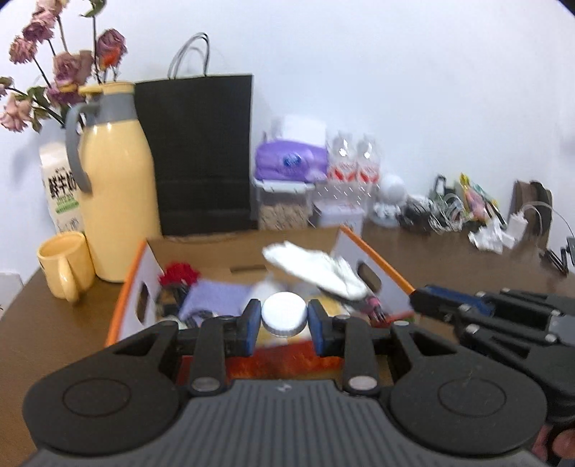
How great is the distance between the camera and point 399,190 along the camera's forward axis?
0.630m

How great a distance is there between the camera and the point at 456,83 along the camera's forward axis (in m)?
0.585

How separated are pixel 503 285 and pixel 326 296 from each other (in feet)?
1.478

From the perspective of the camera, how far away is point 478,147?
69.4 cm

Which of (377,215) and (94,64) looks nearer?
(94,64)

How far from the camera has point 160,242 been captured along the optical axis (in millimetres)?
378

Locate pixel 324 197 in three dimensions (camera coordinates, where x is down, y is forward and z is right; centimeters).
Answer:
(-10.0, 61.8, 9.2)

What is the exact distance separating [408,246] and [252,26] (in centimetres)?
61.5

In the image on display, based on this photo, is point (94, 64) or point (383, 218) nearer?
point (94, 64)

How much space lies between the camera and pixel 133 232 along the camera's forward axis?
366mm

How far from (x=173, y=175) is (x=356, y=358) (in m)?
0.494

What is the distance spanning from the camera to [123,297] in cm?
24.4

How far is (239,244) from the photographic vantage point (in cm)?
41.7

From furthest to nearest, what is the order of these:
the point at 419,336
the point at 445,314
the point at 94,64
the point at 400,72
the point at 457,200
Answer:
1. the point at 457,200
2. the point at 400,72
3. the point at 94,64
4. the point at 445,314
5. the point at 419,336

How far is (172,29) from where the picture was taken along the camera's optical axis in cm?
41.9

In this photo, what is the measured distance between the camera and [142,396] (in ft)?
0.162

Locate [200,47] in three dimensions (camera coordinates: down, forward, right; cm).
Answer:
(-42.2, 45.6, -18.6)

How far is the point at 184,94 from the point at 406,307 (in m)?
0.497

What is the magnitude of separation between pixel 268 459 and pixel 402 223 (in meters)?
0.731

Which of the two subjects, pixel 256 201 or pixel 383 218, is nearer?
pixel 256 201

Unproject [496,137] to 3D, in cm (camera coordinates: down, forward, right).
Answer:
(-36.7, 68.9, 75.8)

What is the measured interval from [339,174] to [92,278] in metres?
0.553

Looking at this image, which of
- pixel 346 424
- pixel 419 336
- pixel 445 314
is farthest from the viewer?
pixel 445 314
